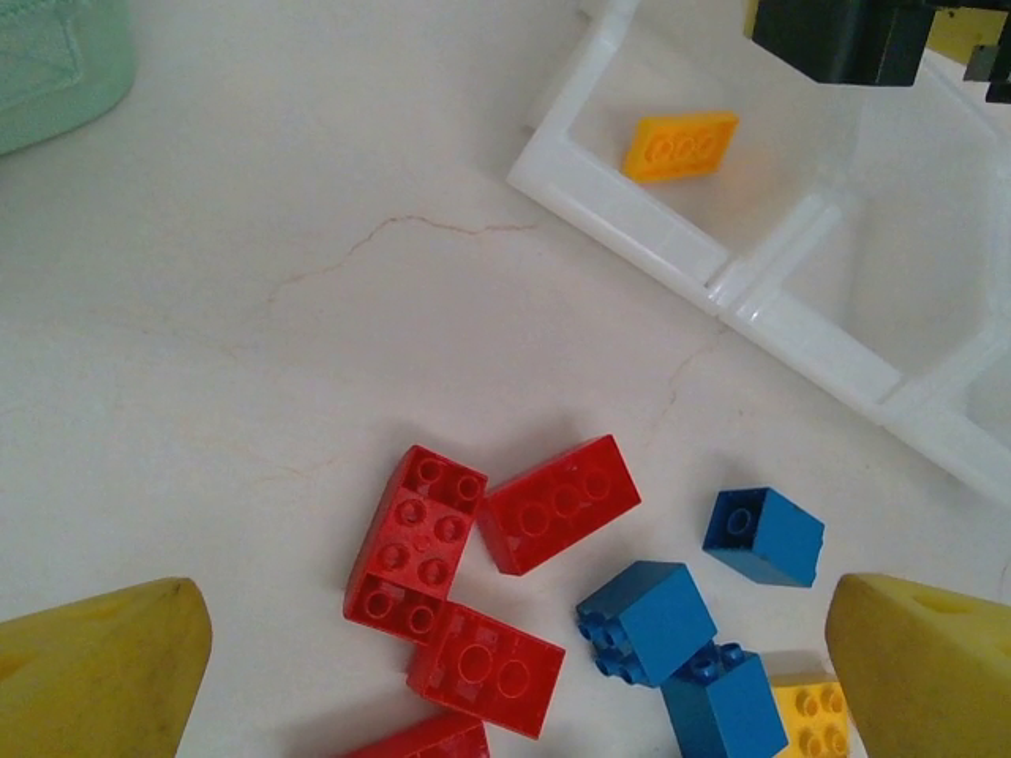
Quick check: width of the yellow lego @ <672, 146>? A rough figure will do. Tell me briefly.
The physical width of the yellow lego @ <672, 146> comes out to 3 cm.
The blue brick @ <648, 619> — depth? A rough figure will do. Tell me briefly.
Seen from the camera, the blue brick @ <648, 619> lies at a depth of 24 cm.
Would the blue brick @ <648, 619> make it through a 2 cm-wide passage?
no
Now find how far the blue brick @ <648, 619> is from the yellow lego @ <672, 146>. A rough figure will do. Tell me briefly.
Going straight from the yellow lego @ <672, 146> to the blue brick @ <648, 619> covers 23 cm.
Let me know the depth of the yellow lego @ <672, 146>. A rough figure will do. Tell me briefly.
In this image, the depth of the yellow lego @ <672, 146> is roughly 31 cm.
